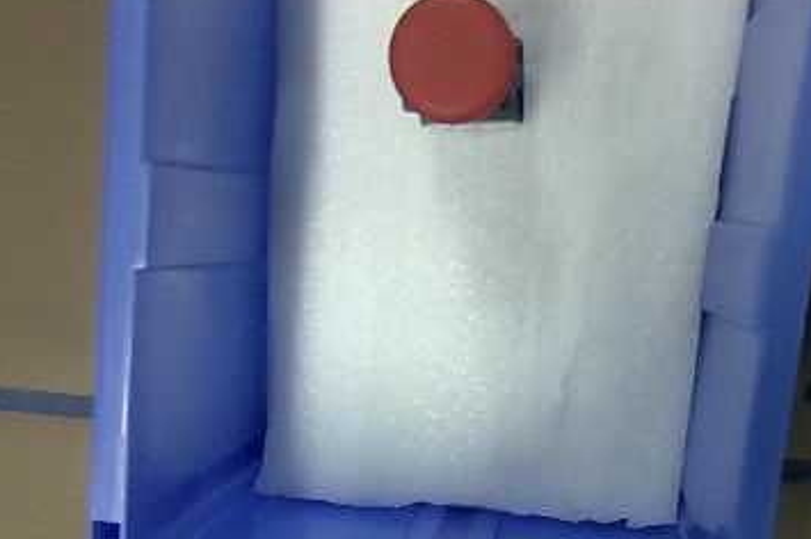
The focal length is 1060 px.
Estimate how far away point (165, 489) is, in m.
0.341
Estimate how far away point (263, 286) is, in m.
0.408
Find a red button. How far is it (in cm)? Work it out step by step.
Pixel: (453, 46)
Edge pixels: (389, 57), (515, 57)
Apparent size = 515 - 389 = 126 px
Actual size ≈ 3.8 cm
Depth = focal length * actual size / apparent size = 1060 * 3.8 / 126 = 32.0 cm
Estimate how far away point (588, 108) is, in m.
0.393
